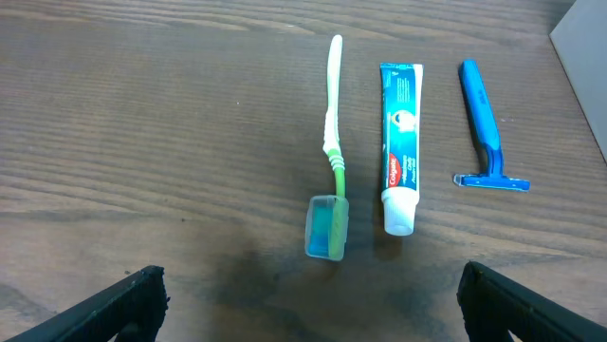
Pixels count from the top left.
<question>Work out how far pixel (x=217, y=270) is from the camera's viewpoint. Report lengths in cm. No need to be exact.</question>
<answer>Its depth is about 18 centimeters.</answer>
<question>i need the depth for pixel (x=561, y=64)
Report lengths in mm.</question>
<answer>Its depth is about 251 millimeters.</answer>
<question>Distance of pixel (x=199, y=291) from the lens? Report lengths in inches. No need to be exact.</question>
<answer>7 inches or so.</answer>
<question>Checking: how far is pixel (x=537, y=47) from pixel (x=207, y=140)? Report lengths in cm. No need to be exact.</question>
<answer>My estimate is 29 centimeters.</answer>
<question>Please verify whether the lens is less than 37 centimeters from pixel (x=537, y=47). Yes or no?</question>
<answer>yes</answer>
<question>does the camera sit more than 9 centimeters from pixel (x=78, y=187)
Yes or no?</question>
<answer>yes</answer>
